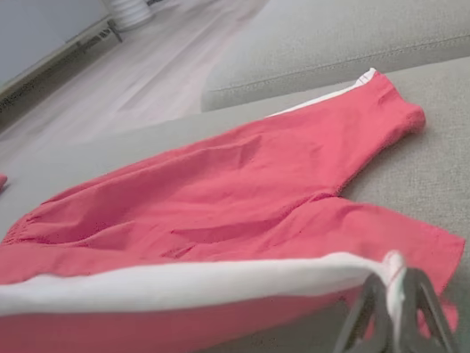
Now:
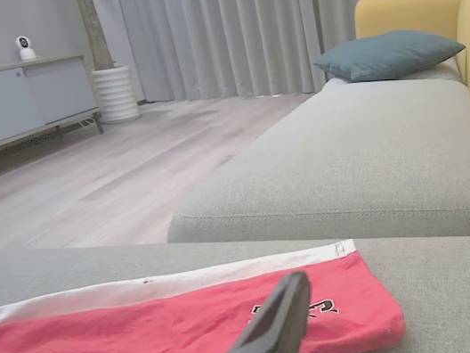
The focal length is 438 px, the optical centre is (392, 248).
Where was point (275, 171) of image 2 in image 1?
[289, 28]
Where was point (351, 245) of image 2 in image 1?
[372, 72]
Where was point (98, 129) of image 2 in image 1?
[117, 38]
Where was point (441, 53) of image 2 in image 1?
out of view
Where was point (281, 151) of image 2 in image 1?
[292, 7]
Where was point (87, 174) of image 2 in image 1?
[119, 84]
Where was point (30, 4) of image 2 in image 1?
out of view
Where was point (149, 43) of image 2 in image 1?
out of view
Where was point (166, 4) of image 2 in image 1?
out of view
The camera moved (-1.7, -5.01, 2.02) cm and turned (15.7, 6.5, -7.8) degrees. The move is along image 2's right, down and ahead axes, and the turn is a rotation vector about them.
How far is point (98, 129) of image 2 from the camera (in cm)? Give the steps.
Same point in image 1: (117, 38)
Lens distortion: small
Without the rotation = (117, 38) rotated by (-15.7, -6.5, 7.8) degrees = (98, 125)
Disparity in y = 125 - 129 = -4 px, too small to triangulate
Depth by eye ≈ 298.2 cm
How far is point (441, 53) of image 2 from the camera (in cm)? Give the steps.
Same point in image 1: out of view, so can't triangulate
Depth by eye ≈ 168.9 cm
